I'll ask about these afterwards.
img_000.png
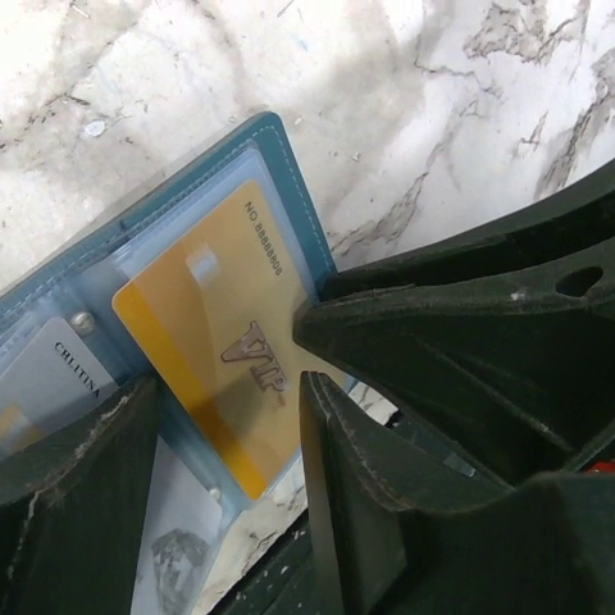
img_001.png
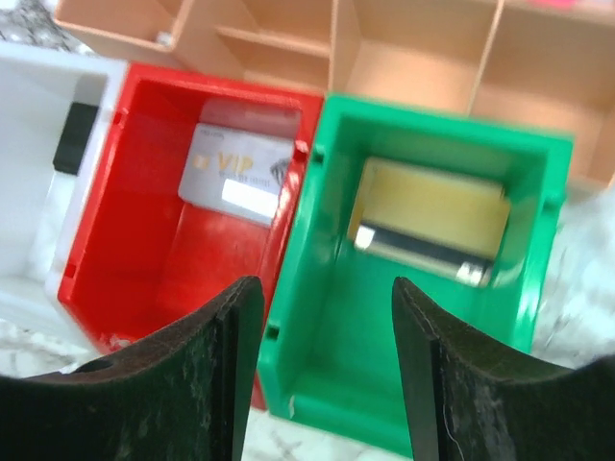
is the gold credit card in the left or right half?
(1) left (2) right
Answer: 2
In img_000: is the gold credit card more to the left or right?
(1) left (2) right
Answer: 1
